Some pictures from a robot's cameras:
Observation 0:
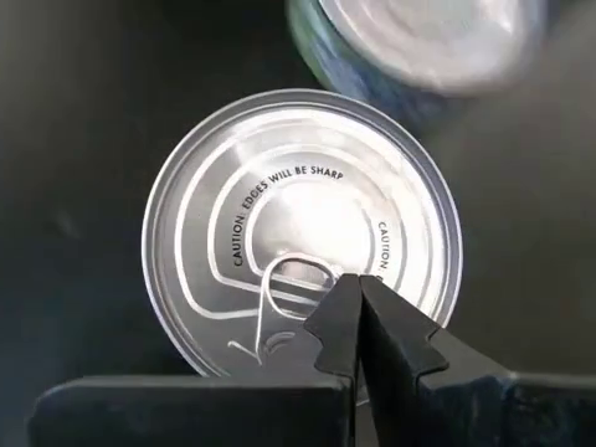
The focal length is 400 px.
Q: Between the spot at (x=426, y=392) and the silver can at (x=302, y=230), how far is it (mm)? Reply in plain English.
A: About 66 mm.
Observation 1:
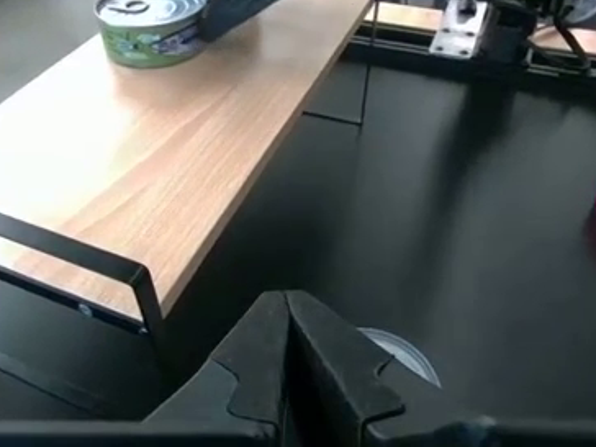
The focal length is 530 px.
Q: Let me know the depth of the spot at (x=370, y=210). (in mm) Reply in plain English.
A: That's 490 mm.
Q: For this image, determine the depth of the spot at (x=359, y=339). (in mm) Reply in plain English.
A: The spot at (x=359, y=339) sits about 82 mm away.
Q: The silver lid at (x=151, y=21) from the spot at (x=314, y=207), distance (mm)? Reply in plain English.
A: Straight line: 214 mm.
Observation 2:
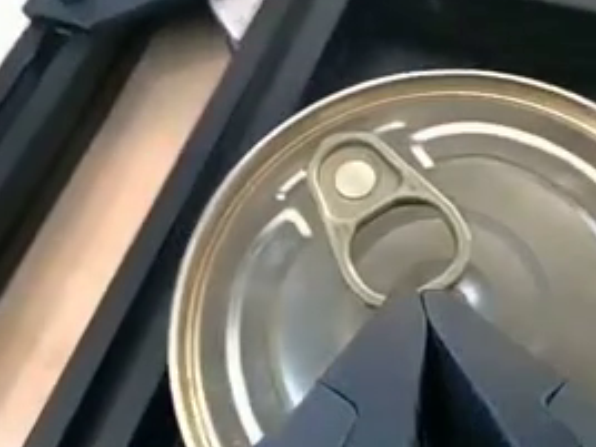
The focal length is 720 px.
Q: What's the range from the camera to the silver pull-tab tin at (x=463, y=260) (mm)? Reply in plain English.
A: It's roughly 113 mm from the lens.
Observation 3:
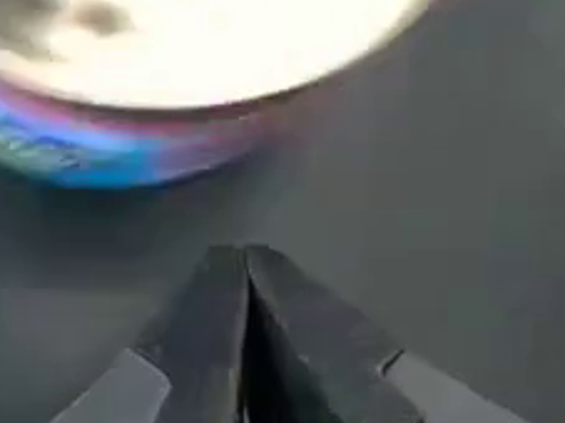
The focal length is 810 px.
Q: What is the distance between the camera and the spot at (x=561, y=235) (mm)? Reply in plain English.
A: The camera is 154 mm from the spot at (x=561, y=235).
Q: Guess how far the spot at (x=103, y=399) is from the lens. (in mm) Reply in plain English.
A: The camera is 65 mm from the spot at (x=103, y=399).
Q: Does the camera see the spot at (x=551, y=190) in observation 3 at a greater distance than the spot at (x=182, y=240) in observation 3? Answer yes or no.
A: Yes.
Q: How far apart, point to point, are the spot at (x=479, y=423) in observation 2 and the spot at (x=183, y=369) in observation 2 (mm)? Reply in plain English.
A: I'd say 56 mm.
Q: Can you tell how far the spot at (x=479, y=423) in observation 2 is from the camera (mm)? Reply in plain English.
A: About 71 mm.
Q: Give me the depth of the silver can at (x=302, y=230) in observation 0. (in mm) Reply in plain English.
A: Maybe 115 mm.
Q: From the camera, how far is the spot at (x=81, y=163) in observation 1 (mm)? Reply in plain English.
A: Maybe 310 mm.
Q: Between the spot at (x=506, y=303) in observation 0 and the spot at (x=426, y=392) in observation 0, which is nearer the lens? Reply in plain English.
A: The spot at (x=426, y=392) in observation 0 is in front.
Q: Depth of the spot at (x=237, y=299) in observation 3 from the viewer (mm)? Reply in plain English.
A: Estimated at 87 mm.
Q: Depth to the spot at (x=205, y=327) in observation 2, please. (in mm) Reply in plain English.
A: It's roughly 118 mm from the lens.
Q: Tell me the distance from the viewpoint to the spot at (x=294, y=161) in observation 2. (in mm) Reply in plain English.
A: I'd say 124 mm.
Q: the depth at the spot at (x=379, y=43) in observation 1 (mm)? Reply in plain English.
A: About 699 mm from the camera.
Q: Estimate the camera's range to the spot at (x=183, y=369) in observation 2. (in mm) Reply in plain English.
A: That's 115 mm.
